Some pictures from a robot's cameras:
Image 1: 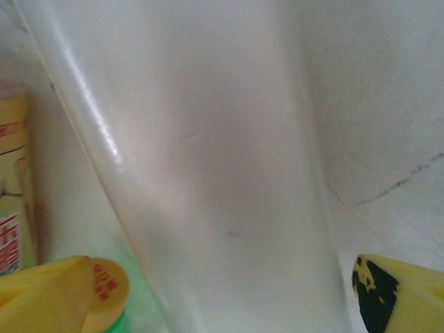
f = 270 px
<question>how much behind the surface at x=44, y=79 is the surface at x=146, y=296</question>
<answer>4 centimeters.</answer>
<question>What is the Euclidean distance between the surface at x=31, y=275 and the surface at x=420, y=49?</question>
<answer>14 centimeters.</answer>
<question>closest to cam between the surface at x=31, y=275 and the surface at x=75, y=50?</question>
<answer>The surface at x=31, y=275.</answer>
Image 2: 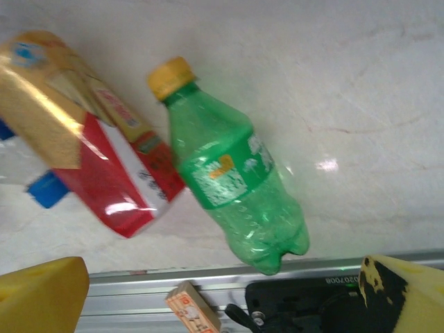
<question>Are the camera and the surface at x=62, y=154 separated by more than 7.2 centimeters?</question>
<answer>Yes.</answer>
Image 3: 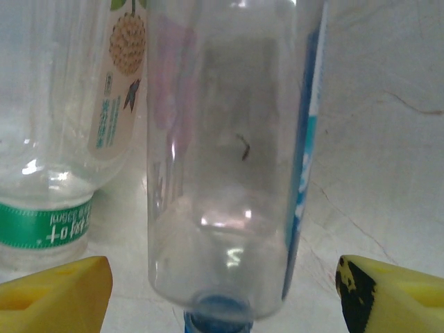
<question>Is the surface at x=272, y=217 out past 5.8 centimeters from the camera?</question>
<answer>Yes.</answer>
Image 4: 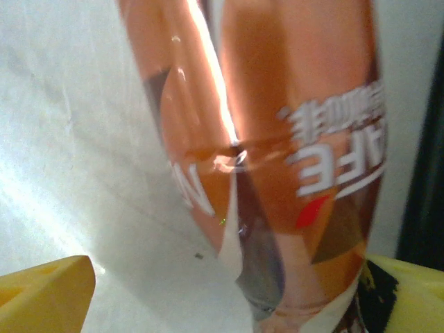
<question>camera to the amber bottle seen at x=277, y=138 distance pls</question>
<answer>5 centimeters.</answer>
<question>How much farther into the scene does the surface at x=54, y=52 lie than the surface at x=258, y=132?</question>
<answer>5 centimeters.</answer>
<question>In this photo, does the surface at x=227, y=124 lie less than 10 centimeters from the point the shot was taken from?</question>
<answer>Yes.</answer>
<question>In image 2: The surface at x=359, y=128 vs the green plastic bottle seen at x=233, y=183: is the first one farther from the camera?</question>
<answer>Yes.</answer>
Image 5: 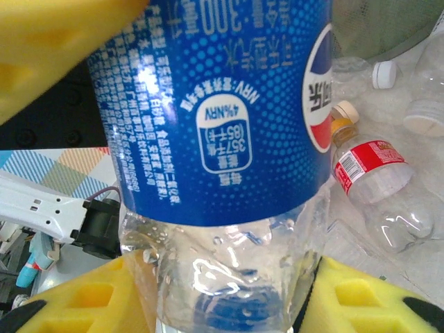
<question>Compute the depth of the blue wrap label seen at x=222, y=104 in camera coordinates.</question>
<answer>5 centimeters.</answer>
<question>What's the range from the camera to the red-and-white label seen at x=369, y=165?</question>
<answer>25 centimeters.</answer>
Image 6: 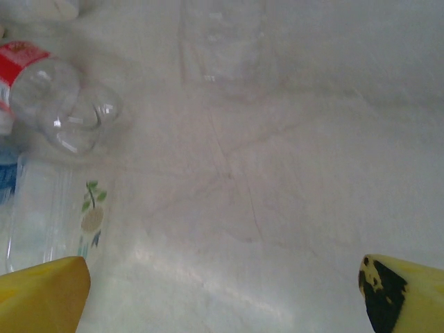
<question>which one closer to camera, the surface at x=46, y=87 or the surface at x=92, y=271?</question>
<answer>The surface at x=46, y=87.</answer>
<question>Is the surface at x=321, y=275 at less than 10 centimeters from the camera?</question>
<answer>No.</answer>
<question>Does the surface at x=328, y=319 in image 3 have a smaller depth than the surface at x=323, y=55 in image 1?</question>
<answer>No.</answer>
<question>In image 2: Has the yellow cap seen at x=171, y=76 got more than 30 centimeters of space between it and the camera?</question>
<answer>No.</answer>
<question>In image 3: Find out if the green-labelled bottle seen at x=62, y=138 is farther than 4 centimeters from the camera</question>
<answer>Yes.</answer>
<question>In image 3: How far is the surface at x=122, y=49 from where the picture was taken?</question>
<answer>10 centimeters.</answer>
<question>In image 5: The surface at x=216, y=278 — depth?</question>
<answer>7 centimeters.</answer>
